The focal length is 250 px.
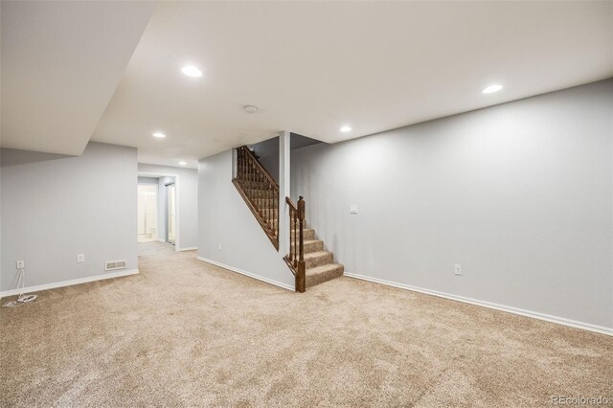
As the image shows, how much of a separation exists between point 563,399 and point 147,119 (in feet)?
14.8

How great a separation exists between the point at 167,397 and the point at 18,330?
2038mm

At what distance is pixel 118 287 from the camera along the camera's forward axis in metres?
3.69

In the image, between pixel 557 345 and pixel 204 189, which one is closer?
pixel 557 345

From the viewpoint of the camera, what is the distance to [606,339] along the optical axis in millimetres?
2154

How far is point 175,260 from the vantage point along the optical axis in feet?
18.4

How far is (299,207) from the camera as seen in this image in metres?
3.55

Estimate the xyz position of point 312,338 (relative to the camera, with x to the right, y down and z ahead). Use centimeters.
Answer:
(6, 119, 221)

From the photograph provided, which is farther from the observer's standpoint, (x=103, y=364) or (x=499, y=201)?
(x=499, y=201)

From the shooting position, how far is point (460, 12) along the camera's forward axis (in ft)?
4.84

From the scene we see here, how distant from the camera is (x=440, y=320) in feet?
8.39

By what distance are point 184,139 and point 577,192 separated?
501 centimetres

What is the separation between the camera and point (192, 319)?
2621 mm

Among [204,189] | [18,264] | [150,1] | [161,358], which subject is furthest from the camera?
[204,189]

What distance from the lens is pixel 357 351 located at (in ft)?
6.62

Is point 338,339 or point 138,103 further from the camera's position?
point 138,103

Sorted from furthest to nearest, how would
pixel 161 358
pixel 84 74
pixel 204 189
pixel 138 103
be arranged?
pixel 204 189
pixel 138 103
pixel 161 358
pixel 84 74

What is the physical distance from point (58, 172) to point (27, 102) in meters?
2.45

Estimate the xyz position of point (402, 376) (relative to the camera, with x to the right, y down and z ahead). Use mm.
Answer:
(659, 1183, 1709)

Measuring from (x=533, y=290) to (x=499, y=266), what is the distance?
349mm

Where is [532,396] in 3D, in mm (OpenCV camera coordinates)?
(1383, 1183, 1531)

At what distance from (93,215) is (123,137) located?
141 cm

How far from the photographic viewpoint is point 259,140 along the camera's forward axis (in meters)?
4.27
